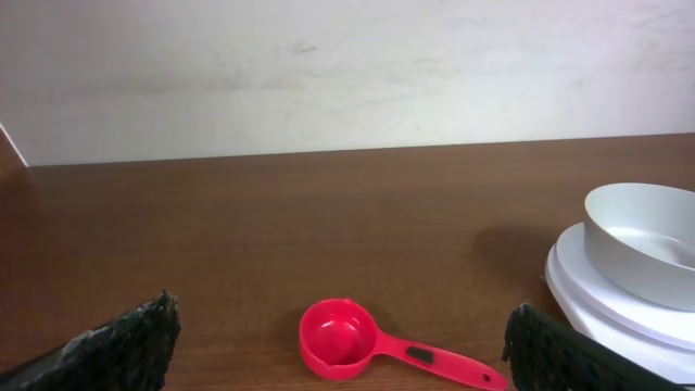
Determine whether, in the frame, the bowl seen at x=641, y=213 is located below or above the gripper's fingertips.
above
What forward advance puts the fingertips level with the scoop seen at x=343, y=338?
about 5.2in
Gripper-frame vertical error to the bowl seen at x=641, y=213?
down by 3.2in
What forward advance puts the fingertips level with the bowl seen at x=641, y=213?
about 8.1in
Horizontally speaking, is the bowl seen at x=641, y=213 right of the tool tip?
yes
